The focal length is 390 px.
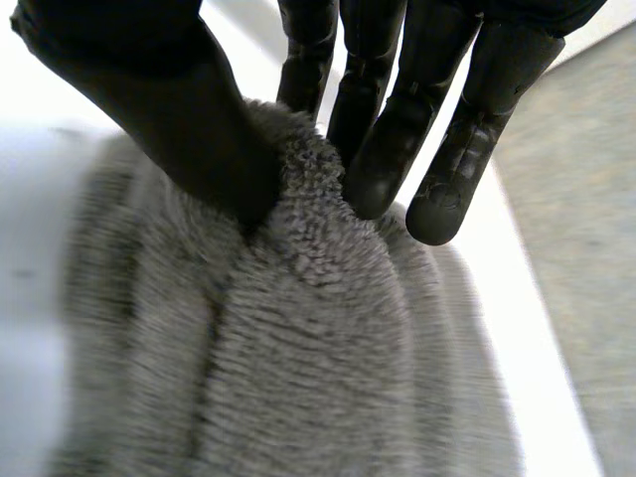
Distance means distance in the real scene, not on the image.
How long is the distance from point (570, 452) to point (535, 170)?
47.0 centimetres

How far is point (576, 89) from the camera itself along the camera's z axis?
2.352 feet

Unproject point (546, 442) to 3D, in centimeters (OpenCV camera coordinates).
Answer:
(25.4, 22.8, 42.5)

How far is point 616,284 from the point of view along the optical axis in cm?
57.4

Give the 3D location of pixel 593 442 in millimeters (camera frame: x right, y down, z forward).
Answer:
(382, 284, 531)

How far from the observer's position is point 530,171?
2.383 feet

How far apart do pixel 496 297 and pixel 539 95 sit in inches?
19.61

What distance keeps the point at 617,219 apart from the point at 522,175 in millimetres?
177

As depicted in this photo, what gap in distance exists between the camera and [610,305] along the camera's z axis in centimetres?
57.1

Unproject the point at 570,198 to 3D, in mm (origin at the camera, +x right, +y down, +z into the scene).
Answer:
(436, -63, 660)

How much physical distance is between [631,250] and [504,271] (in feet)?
0.670

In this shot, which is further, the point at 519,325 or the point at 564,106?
the point at 564,106

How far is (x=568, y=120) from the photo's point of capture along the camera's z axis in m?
0.708

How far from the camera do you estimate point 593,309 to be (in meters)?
0.584

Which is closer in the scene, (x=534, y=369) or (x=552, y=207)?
(x=534, y=369)

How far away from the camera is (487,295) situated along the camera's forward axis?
1.539 ft

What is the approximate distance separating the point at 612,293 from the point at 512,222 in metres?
0.189

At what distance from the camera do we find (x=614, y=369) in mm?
544

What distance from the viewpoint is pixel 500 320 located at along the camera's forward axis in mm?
468

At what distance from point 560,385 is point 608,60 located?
22.65 inches

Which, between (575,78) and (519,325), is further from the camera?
(575,78)
